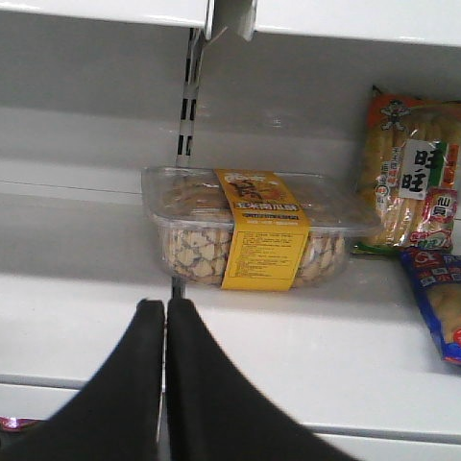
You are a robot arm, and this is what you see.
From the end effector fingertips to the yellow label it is 0.334 m.
